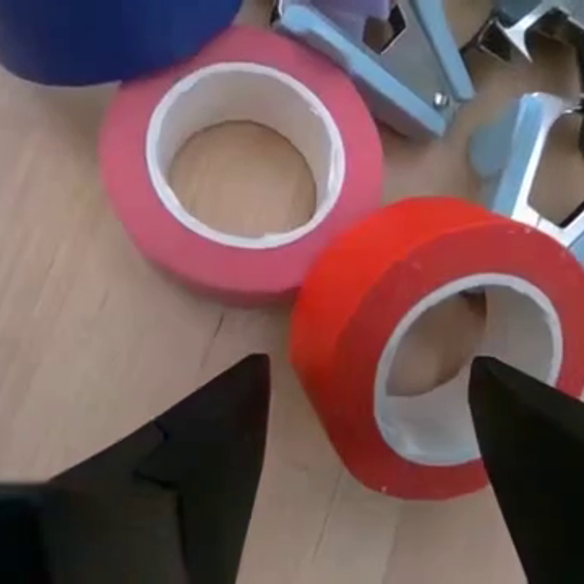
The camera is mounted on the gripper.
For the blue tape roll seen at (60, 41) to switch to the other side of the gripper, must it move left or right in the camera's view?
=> Right
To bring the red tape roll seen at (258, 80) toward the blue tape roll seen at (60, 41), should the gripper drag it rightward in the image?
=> No
